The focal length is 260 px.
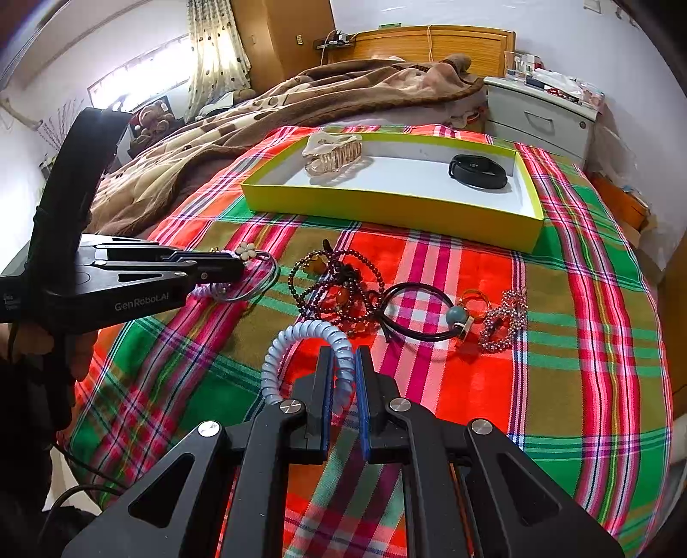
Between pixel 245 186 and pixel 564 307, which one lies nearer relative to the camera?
pixel 564 307

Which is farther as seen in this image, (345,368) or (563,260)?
(563,260)

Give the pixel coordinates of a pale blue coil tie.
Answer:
(296, 333)

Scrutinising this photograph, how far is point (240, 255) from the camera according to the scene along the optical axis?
207 millimetres

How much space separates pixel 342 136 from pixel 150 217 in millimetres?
431

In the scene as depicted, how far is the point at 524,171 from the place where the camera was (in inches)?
7.90

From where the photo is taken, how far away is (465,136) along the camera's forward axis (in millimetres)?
321

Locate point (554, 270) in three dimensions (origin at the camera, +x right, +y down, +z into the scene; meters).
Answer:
(0.166, -0.014, 0.157)

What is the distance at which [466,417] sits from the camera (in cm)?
11.2

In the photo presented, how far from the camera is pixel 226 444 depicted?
0.063m

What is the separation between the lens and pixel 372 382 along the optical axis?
0.091 metres

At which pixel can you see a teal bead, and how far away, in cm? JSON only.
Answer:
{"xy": [455, 316], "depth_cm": 14.3}

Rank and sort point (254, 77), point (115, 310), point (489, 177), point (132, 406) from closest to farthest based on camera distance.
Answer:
point (115, 310) < point (132, 406) < point (489, 177) < point (254, 77)

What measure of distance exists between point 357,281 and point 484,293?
0.087 metres

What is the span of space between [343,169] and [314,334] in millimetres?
229

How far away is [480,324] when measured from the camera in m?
0.145

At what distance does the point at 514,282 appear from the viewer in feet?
0.523

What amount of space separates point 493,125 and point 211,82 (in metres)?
2.418

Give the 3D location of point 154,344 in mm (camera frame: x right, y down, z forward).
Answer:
(-150, 45, 170)
